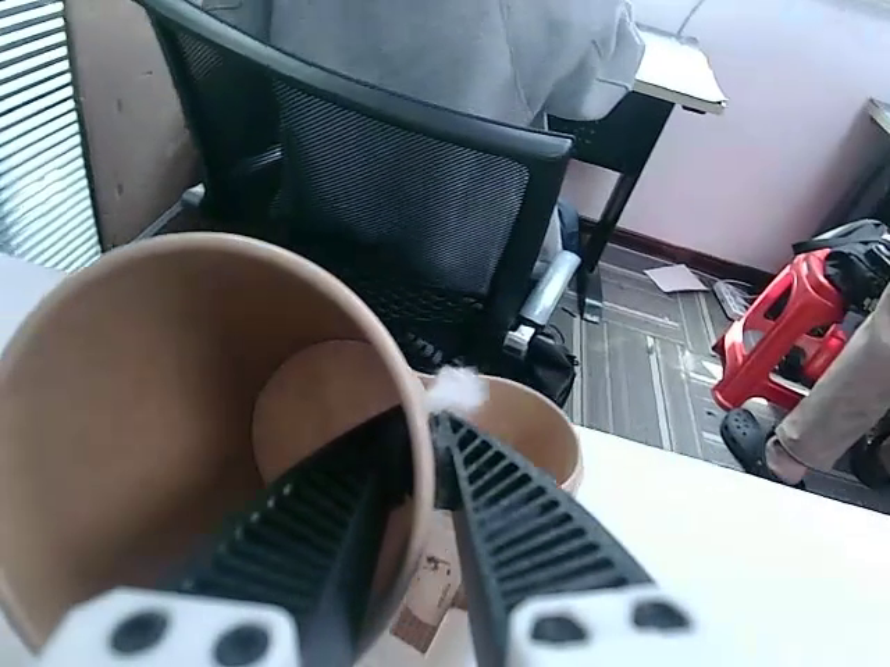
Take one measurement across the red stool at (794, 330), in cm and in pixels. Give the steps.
True size ≈ 42.3 cm
Endpoints: (723, 407), (834, 288)
Apparent size = √((834 - 723)² + (407 - 288)²) = 163 px
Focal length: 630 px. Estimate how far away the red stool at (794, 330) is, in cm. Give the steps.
Depth = focal length × true size / apparent size = 630 × 42.3 / 163 = 163.5 cm
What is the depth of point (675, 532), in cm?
47.8
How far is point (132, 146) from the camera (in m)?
1.185
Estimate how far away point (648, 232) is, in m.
2.292
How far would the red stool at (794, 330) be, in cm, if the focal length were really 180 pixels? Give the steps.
Depth = focal length × true size / apparent size = 180 × 42.3 / 163 = 46.7 cm
